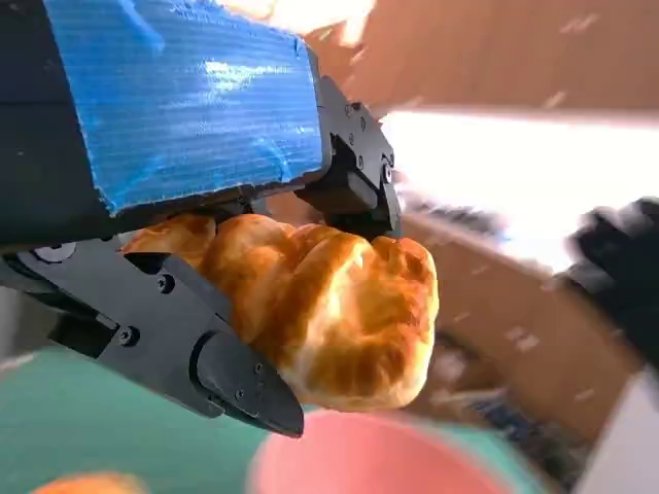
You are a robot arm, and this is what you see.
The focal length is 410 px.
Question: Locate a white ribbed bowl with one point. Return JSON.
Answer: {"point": null}

